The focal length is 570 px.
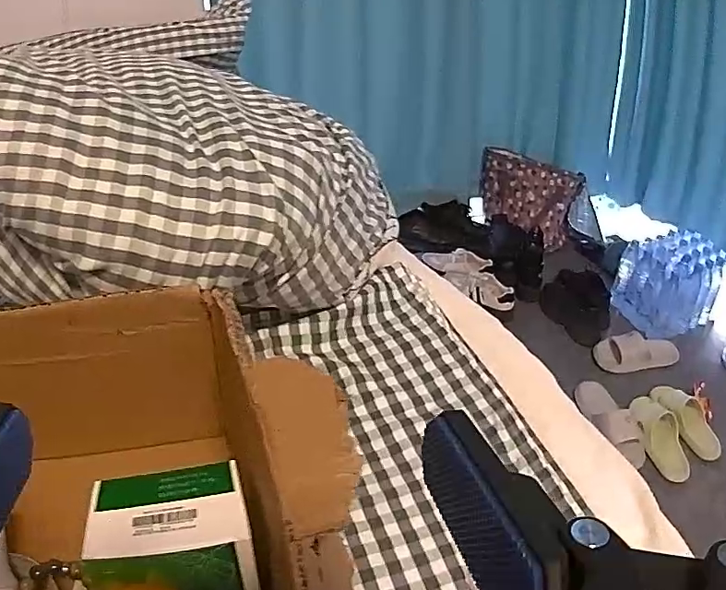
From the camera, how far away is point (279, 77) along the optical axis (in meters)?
1.454

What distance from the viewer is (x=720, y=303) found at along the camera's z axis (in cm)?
163.7

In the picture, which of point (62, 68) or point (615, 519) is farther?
point (62, 68)

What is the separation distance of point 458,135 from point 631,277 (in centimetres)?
73.0

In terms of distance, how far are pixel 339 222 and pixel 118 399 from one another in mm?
231

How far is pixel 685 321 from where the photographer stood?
1.561 m

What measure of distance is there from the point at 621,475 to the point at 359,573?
0.712 ft

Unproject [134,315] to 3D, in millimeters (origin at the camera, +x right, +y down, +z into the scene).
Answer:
(-152, 15, 361)

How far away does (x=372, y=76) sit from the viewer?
1581 millimetres

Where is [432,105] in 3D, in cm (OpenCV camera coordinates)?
(23.6, -58.8, 173.6)

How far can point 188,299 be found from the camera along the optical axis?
1.203 feet

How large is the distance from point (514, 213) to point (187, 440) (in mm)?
1641

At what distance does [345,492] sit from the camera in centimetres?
23.2

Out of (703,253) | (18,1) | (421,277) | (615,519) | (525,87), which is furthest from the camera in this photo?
(525,87)

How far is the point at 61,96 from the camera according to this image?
36.5 cm

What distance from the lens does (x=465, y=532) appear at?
0.333 feet

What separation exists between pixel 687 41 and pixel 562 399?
185.8cm

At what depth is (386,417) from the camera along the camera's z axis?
18.27 inches

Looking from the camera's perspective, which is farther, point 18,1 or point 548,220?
point 548,220

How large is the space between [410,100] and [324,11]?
41.0cm

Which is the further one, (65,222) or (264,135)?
(264,135)

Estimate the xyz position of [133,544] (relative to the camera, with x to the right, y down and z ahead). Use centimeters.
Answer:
(-11.4, 13.5, 26.4)

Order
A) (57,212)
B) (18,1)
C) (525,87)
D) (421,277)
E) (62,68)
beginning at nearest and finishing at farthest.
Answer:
(57,212) → (62,68) → (421,277) → (18,1) → (525,87)
